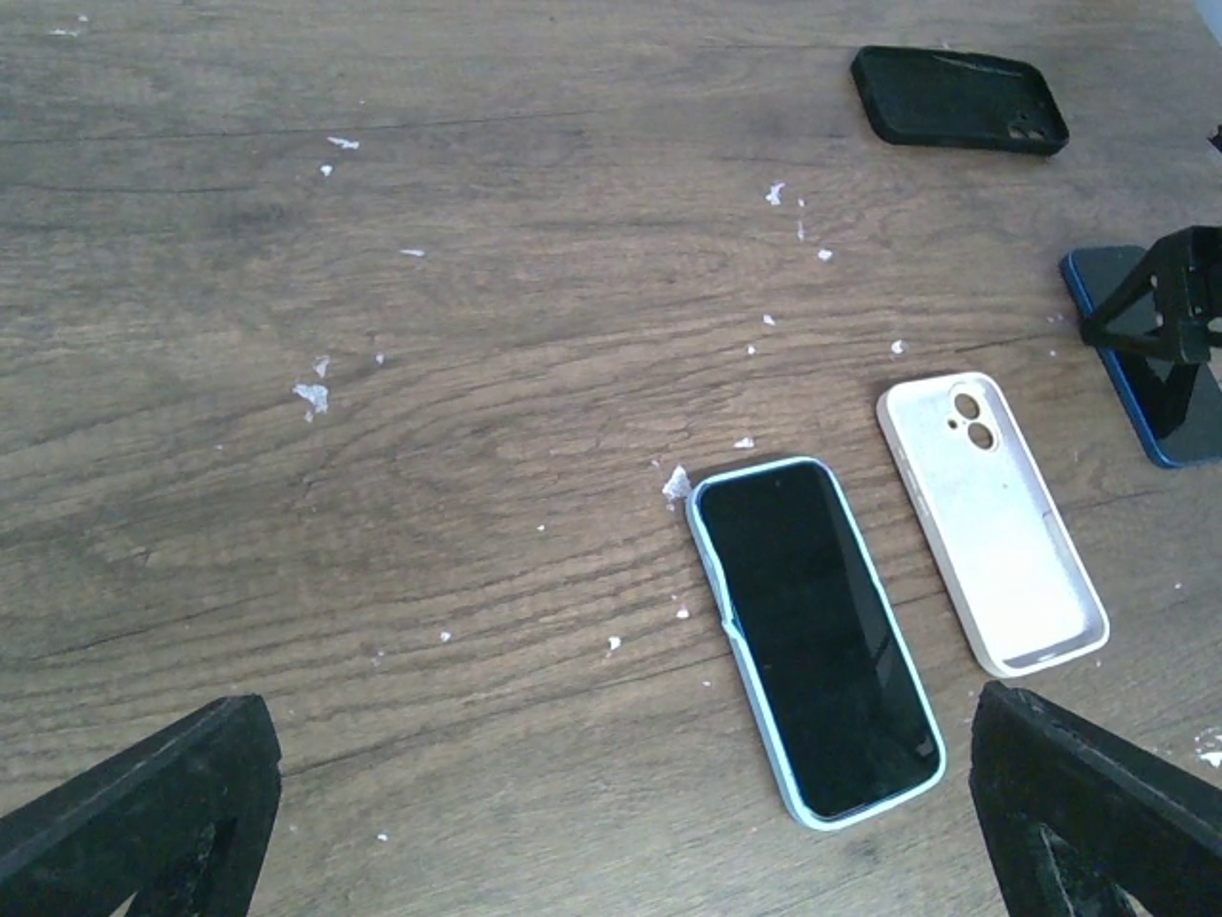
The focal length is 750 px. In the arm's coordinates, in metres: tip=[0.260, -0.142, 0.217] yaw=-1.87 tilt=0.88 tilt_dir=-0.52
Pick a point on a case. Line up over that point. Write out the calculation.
Case: at (739, 648)
Going straight down, the gripper lands at: (483, 778)
Error right in the image ≈ 0.102 m
Error up in the image ≈ 0.050 m
Image right, in the arm's axes = (cos(yaw), sin(yaw)) = (cos(-1.87), sin(-1.87)) = (-0.295, -0.956)
Image up, in the arm's axes = (-sin(yaw), cos(yaw)) = (0.956, -0.295)
Move = error right · image right + error up · image up = 0.102 · (-0.295, -0.956) + 0.050 · (0.956, -0.295) = (0.018, -0.112) m
New position = tip + move = (0.260, -0.142) + (0.018, -0.112) = (0.278, -0.254) m
Distance to move = √(0.018² + (-0.112)²) = 0.113 m
Lined up before moving (within 0.02 m)? 0.113 ≥ 0.02, so no
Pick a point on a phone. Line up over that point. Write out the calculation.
Phone: at (837, 698)
Going straight down, the gripper lands at: (483, 778)
Error right in the image ≈ 0.145 m
Error up in the image ≈ 0.031 m
Image right, in the arm's axes = (cos(yaw), sin(yaw)) = (cos(-1.87), sin(-1.87)) = (-0.295, -0.956)
Image up, in the arm's axes = (-sin(yaw), cos(yaw)) = (0.956, -0.295)
Move = error right · image right + error up · image up = 0.145 · (-0.295, -0.956) + 0.031 · (0.956, -0.295) = (-0.013, -0.148) m
New position = tip + move = (0.260, -0.142) + (-0.013, -0.148) = (0.247, -0.290) m
Distance to move = √((-0.013)² + (-0.148)²) = 0.149 m
Lined up before moving (within 0.02 m)? 0.149 ≥ 0.02, so no
